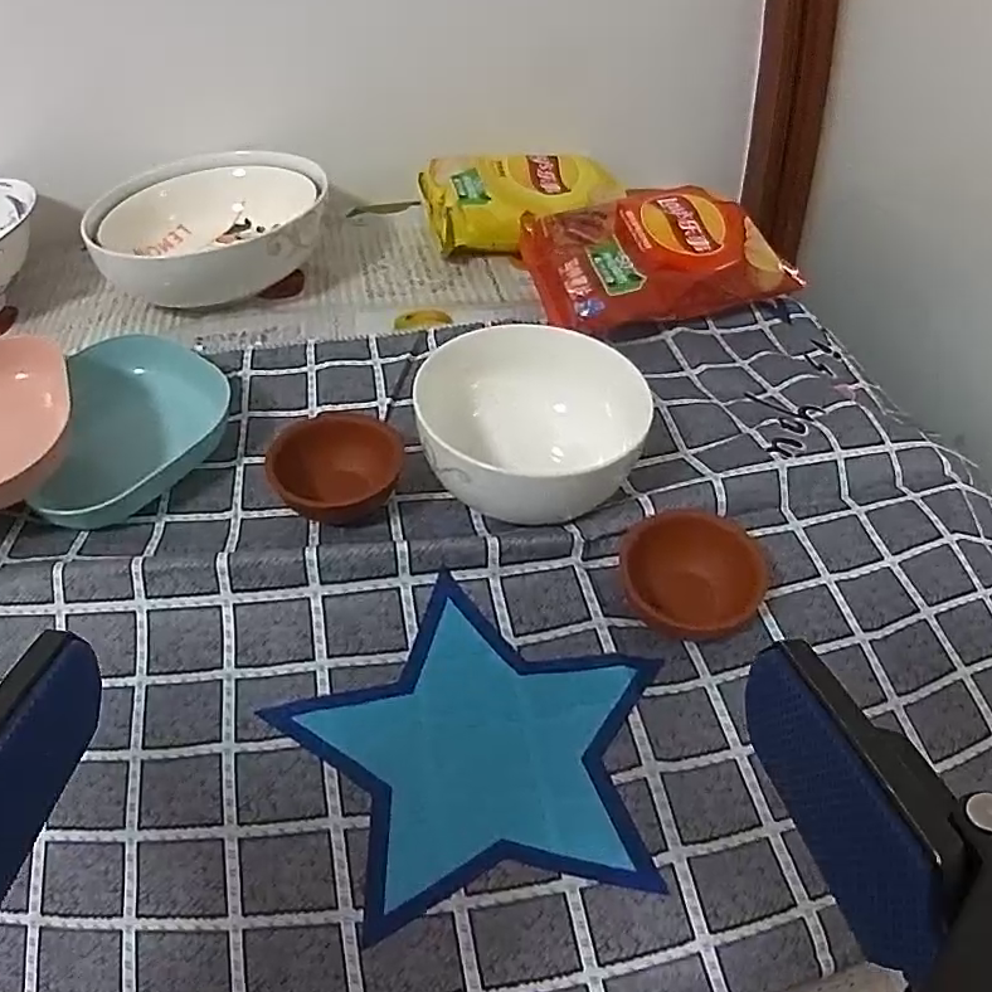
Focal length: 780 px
quick one: in the image, would the larger white bowl seen at column 535, row 418 go down or up to get to the blue star?
Answer: Down.
Is the width of the larger white bowl seen at column 535, row 418 larger than 210 mm? Return a boolean.
Answer: False
